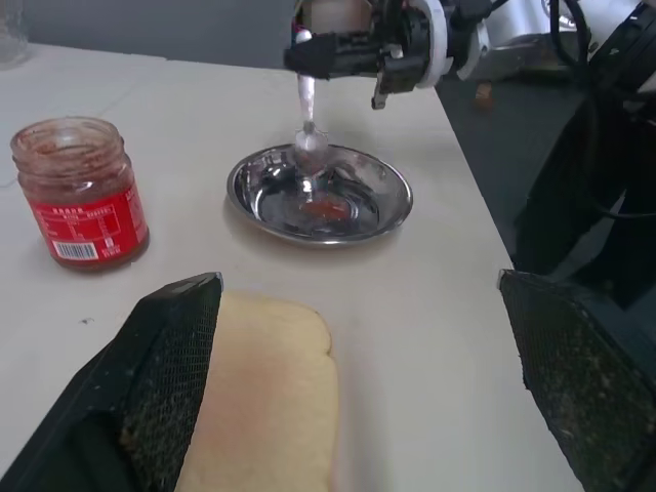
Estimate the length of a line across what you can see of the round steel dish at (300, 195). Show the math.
True size ≈ 13.2 cm
Edges: (227, 194), (411, 198)
Size in pixels = √((411 − 227)² + (198 − 194)²) = 184 px
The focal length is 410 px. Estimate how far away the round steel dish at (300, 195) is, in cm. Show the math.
Depth = focal length × true size ÷ size in pixels = 410 × 13.2 ÷ 184 = 29.4 cm
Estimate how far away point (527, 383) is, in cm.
9.2
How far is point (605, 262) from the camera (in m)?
0.846
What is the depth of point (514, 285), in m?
0.095
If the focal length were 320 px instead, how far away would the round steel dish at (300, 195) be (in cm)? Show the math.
Depth = focal length × true size ÷ size in pixels = 320 × 13.2 ÷ 184 = 23.0 cm
